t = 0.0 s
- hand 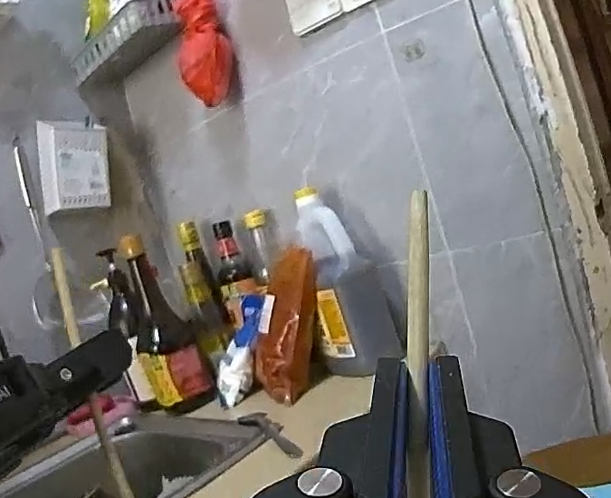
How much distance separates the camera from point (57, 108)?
93.6 cm
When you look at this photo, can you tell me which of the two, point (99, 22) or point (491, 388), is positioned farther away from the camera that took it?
point (99, 22)
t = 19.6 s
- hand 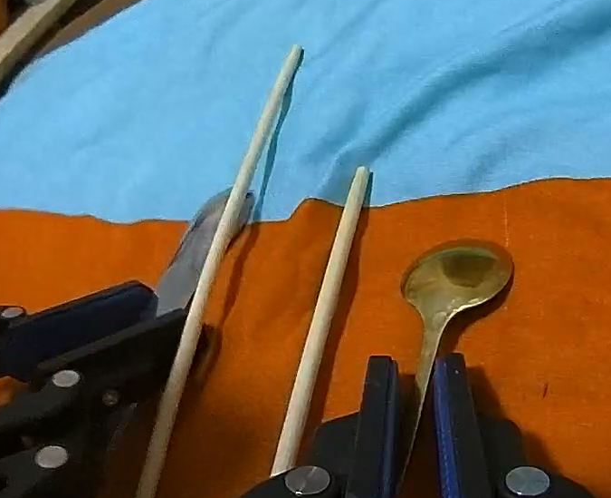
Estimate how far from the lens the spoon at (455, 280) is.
13.1 cm
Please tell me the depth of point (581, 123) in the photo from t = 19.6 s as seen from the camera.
13.9 cm
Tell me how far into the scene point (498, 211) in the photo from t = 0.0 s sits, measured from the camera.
63.9 cm
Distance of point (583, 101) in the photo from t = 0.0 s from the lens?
58.1 cm
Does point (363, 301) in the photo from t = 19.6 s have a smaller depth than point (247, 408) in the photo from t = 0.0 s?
yes
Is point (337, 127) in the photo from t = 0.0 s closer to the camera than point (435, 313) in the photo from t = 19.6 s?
no
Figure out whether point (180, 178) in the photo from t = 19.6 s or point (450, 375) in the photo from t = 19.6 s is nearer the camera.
point (450, 375) in the photo from t = 19.6 s
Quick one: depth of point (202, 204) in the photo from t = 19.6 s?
19.6 cm
